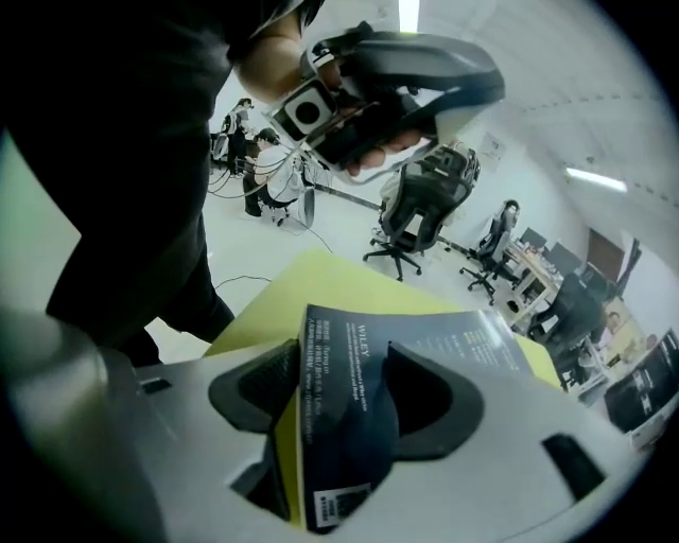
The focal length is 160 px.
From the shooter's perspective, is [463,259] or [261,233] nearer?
[261,233]

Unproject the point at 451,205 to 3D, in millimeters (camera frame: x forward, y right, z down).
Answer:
(1025, 826, -468)

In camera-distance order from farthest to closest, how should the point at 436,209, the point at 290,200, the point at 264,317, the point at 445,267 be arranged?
the point at 445,267 > the point at 290,200 > the point at 436,209 > the point at 264,317

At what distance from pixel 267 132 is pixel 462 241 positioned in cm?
368.1

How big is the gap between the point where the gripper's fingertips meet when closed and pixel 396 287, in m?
0.17

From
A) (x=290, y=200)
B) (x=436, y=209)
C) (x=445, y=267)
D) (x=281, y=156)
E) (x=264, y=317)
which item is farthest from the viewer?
(x=445, y=267)

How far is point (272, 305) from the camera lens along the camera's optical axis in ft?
0.62

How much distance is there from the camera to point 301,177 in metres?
1.50

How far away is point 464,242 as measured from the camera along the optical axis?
2807 millimetres

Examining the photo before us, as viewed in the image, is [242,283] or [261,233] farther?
[261,233]

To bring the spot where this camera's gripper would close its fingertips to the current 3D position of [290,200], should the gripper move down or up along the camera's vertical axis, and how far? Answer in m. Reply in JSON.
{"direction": "up", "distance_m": 0.770}

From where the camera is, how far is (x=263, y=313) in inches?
7.03

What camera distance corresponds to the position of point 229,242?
1.44m

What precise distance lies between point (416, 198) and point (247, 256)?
1.54 metres

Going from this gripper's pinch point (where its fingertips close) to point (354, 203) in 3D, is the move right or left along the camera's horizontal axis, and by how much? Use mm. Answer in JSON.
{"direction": "right", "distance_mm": 278}

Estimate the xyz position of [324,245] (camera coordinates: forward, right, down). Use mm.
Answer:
(1729, -188, -239)

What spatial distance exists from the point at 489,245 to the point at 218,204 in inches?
150.97

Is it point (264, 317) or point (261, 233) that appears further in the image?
point (261, 233)

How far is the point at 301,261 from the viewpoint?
250 mm

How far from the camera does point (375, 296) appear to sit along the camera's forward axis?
22.5cm

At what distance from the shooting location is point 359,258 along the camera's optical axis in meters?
1.70

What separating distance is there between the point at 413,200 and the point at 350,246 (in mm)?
873

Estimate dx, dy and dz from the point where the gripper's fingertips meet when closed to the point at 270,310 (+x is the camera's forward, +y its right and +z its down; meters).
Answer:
(0.077, -0.080, -0.001)

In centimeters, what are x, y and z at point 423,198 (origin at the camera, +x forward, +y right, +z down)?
(109.1, 62.8, -52.3)

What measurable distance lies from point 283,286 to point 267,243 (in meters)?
1.54

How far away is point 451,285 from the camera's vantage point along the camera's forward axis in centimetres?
176.0

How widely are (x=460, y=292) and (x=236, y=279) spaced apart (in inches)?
95.16
